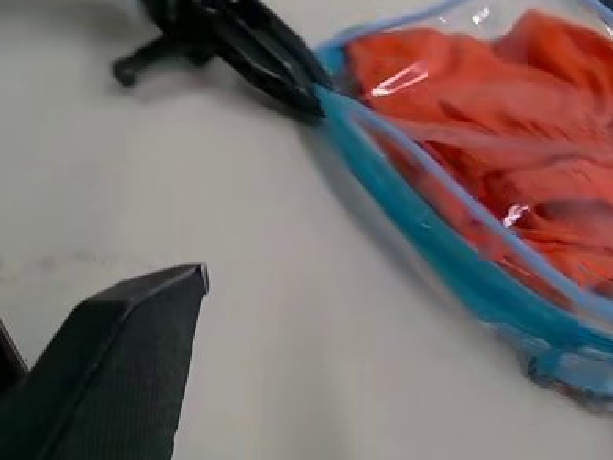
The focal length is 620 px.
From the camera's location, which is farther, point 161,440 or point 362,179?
point 362,179

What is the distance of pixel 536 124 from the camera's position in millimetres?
287

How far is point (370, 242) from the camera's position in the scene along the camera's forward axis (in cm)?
26.0

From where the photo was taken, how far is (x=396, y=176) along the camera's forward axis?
0.844ft

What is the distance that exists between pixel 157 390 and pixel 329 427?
0.120 metres

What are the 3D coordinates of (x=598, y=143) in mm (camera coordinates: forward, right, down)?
(280, 138, -41)

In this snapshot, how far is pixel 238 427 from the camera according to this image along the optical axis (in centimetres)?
18.9

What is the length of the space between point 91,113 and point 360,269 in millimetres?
156

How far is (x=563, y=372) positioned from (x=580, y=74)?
18.2 centimetres

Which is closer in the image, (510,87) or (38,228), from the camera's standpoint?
(38,228)

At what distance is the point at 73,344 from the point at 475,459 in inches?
6.03

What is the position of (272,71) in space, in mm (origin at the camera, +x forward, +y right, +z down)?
(310, -16, -78)

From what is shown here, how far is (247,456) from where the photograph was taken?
0.182 meters

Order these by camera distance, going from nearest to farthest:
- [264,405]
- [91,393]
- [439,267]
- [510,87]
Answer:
[91,393] < [264,405] < [439,267] < [510,87]

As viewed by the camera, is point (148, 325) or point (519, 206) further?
point (519, 206)

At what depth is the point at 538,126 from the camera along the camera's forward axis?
0.287 m

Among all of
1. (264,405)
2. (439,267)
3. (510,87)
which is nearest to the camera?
(264,405)

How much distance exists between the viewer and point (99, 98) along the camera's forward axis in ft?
1.053

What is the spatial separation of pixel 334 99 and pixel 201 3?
82mm

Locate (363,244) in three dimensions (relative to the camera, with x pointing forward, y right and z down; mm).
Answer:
(259, 24, 6)

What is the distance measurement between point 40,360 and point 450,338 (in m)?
0.178

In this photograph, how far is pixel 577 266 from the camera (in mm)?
228

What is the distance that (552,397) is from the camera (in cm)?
20.8
